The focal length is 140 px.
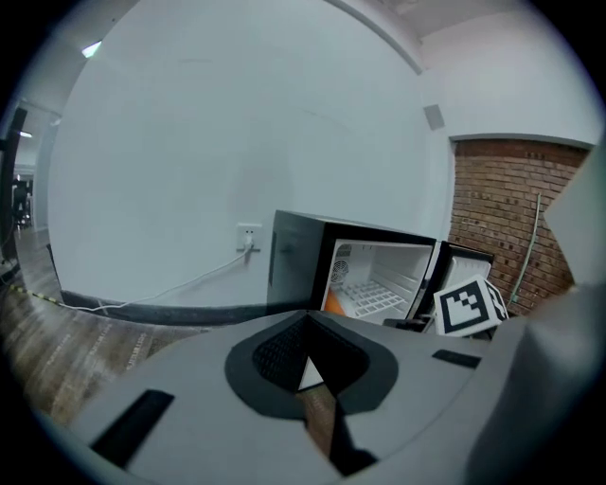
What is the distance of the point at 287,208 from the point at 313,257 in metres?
0.336

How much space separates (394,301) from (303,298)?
0.342m

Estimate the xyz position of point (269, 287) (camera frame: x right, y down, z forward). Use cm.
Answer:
(-13.1, 17.5, 51.4)

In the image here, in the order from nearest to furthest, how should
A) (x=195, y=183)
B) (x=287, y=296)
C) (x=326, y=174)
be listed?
1. (x=287, y=296)
2. (x=195, y=183)
3. (x=326, y=174)

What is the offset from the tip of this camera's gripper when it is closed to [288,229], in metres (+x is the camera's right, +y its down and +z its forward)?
(-0.046, -0.080, 0.225)

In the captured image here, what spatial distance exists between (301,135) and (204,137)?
0.335m

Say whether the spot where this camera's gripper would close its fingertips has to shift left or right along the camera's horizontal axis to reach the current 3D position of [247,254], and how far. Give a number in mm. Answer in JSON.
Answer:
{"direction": "left", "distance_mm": 210}

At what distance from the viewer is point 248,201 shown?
1.469 feet

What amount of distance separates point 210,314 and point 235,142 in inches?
24.63

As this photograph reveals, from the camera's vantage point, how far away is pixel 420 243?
0.989 ft

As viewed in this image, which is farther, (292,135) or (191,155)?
(292,135)

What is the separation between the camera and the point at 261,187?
0.453m

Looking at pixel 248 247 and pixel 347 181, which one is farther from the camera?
pixel 347 181

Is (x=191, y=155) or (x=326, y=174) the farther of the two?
(x=326, y=174)

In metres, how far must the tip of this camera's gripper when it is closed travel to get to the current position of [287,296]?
0.221

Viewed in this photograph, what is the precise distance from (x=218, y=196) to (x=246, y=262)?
0.247 m

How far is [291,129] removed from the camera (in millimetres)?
438

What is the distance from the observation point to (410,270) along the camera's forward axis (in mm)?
398

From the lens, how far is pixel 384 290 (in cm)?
46.4

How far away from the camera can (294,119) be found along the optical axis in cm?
43.2

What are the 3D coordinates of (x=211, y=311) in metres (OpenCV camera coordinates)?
(-0.361, 0.274, 0.467)

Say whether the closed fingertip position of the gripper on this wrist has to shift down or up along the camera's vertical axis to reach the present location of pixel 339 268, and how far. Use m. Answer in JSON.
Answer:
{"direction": "down", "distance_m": 0.038}

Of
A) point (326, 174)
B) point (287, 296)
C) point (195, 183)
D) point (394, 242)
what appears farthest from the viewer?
point (326, 174)

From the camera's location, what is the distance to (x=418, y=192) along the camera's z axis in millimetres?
872

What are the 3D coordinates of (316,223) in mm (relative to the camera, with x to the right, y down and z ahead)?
(18, -27, 211)

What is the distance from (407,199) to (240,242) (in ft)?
3.316

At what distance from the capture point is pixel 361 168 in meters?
0.599
